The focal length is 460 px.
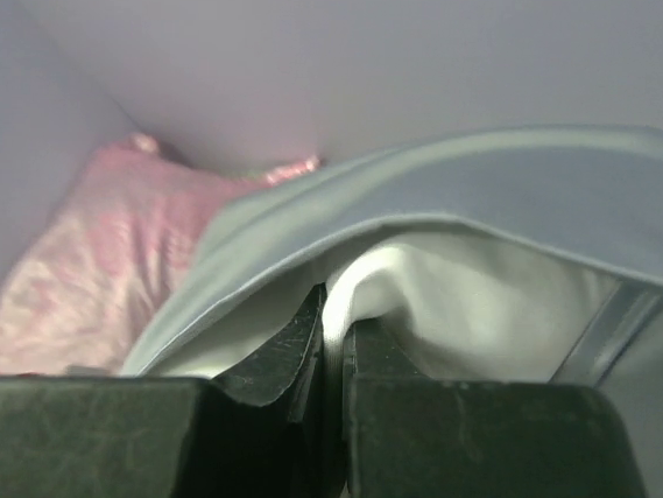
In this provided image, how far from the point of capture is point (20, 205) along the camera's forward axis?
77.3 centimetres

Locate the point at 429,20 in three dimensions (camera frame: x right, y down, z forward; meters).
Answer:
(0.128, -0.300, 0.586)

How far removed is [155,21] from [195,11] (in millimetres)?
82

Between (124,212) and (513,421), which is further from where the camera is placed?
(124,212)

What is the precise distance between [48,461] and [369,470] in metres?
0.021

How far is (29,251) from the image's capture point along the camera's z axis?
760 mm

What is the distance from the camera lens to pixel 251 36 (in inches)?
27.19

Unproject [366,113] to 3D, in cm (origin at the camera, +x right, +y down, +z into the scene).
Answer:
(5.9, -22.8, 76.6)

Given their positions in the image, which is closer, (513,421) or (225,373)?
(513,421)

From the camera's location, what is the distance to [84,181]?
2.741 feet

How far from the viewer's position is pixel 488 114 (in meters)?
0.697

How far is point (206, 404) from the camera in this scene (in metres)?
0.036

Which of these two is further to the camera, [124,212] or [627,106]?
[124,212]

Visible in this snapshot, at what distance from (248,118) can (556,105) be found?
52.8 centimetres

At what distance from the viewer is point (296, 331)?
104 mm

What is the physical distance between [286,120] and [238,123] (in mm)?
105

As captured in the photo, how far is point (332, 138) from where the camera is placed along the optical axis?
844 mm

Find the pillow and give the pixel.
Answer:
(475, 302)
